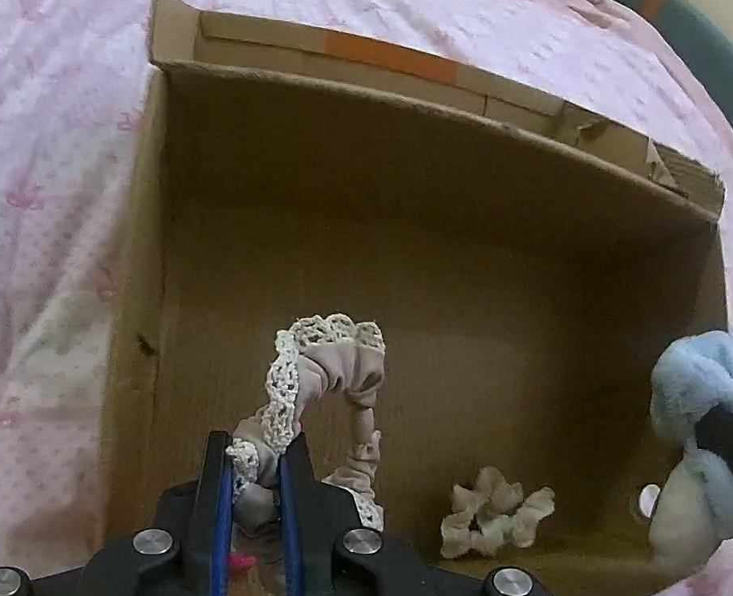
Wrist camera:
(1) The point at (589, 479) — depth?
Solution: approximately 11.1 in
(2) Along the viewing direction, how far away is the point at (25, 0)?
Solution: approximately 10.8 in
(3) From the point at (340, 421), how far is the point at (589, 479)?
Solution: approximately 6.9 in
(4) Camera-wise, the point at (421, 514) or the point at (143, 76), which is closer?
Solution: the point at (421, 514)
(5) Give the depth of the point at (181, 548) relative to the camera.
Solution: approximately 2.9 in
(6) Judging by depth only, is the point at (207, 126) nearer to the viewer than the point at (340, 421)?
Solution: yes
